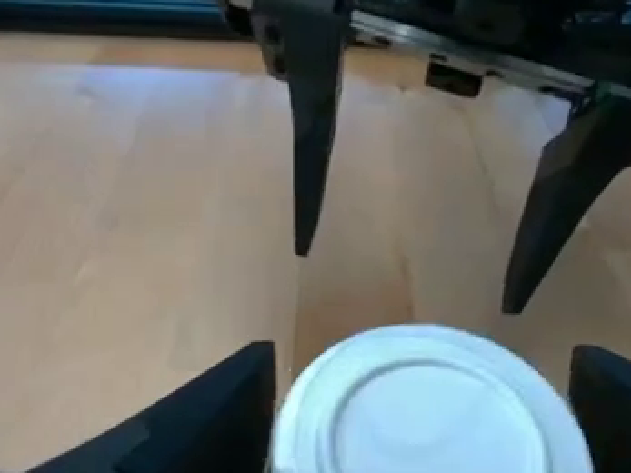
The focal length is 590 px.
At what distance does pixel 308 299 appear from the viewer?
0.792 feet

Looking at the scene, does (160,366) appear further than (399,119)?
No

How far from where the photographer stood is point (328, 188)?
0.973 feet

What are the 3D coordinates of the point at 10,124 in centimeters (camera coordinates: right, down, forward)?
(-16.5, -6.0, 33.3)

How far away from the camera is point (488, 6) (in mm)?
185

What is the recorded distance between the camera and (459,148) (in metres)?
0.326

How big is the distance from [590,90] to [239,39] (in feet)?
0.905

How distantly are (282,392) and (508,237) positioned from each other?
0.133 m

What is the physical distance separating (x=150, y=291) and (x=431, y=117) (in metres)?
0.197

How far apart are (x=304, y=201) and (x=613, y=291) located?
146 millimetres

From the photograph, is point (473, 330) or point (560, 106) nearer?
point (473, 330)

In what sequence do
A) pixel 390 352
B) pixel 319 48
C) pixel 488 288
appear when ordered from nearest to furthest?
pixel 390 352 → pixel 319 48 → pixel 488 288

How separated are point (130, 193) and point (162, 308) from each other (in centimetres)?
7.8

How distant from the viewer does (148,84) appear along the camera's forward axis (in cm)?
37.0

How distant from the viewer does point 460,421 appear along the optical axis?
0.289ft

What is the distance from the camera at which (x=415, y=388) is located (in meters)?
0.092

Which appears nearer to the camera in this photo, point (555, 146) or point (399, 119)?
point (555, 146)

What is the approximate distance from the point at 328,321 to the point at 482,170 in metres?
0.134

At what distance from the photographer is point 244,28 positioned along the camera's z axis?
227 millimetres

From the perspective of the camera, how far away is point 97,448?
0.067 m

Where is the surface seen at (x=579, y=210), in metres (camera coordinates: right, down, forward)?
(0.087, -0.009, 0.190)

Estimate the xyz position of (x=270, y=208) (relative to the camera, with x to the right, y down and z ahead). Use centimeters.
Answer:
(-2.1, -1.3, 28.5)

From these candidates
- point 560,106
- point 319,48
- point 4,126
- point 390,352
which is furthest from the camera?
point 560,106
